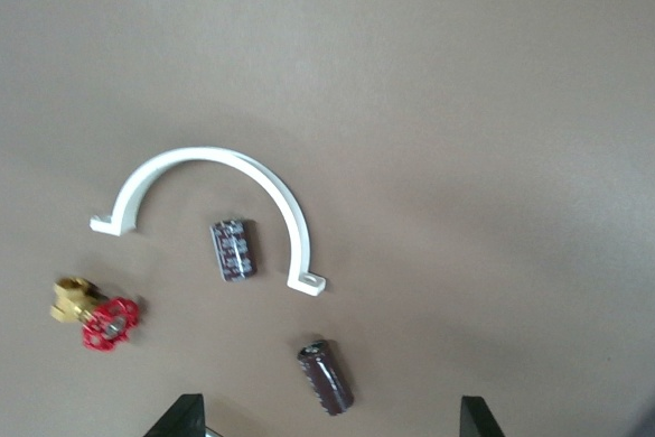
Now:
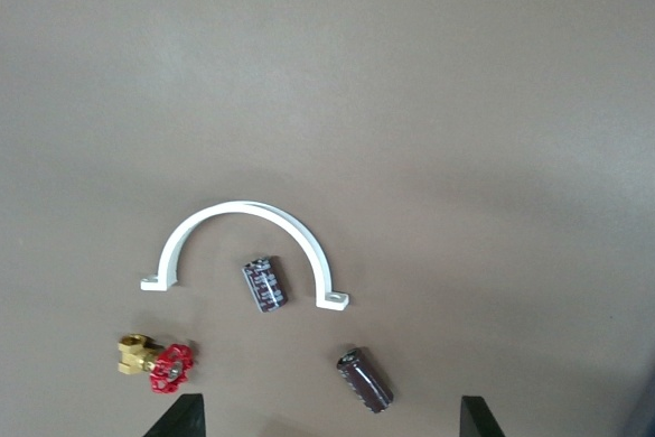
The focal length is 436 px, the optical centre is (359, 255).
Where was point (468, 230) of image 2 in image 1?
[474, 233]
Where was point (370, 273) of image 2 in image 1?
[354, 260]
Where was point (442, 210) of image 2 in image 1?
[450, 204]
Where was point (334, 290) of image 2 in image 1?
[310, 271]
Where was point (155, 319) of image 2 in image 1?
[102, 265]
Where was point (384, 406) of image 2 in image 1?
[342, 409]
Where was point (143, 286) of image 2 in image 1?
[94, 225]
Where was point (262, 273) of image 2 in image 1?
[232, 237]
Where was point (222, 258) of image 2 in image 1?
[190, 210]
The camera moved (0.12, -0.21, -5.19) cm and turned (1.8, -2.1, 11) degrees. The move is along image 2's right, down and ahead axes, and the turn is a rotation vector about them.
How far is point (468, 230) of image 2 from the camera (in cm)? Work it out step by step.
Match in image 1: (474, 233)
Lens distortion: small
Without the rotation = (474, 233) rotated by (-1.8, 2.1, -11) degrees = (486, 223)
Parallax in x = 486 - 468 = 18 px
Pixels from centre = 486 - 359 = 127 px
Depth = (focal length × move right - pixels from centre × move ahead) / parallax = (436 × 0.12 - 127 × (-5.19)) / 18 = (52.32 - (-659.13)) / 18 = 711.45 / 18 = 39.5 cm
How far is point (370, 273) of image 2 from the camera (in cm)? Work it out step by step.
Match in image 1: (354, 260)
Lens distortion: small
Without the rotation = (354, 260) rotated by (-1.8, 2.1, -11) degrees = (372, 273)
Parallax in x = 372 - 370 = 2 px, too small to triangulate
Depth by eye ≈ 42.0 cm
